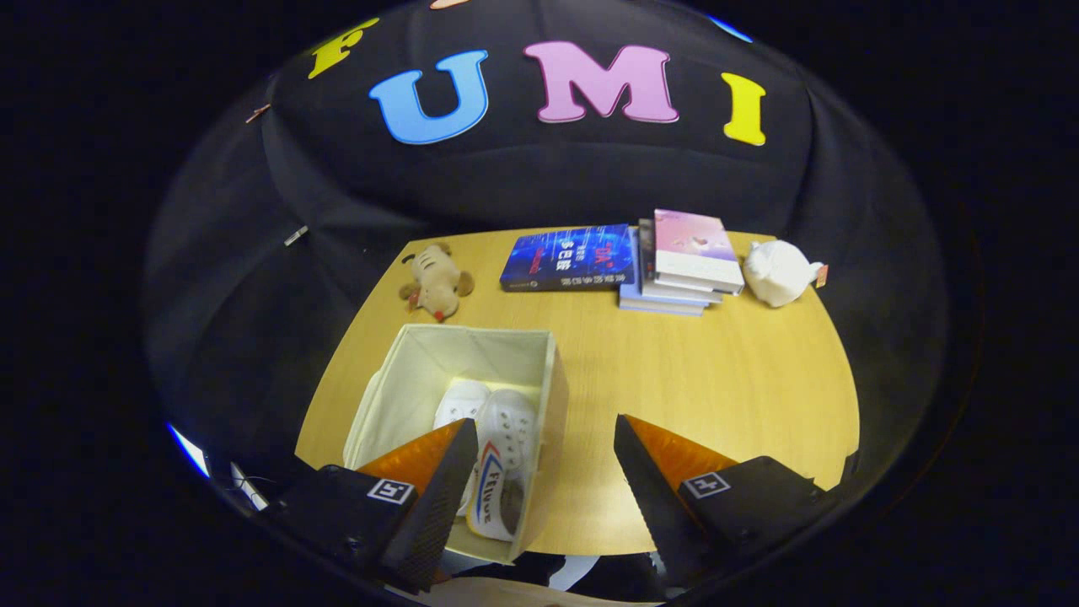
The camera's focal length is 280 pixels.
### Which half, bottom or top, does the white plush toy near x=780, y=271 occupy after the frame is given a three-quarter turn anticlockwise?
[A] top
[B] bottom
[B] bottom

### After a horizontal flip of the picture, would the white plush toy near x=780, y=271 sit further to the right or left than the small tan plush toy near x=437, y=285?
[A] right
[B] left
[B] left

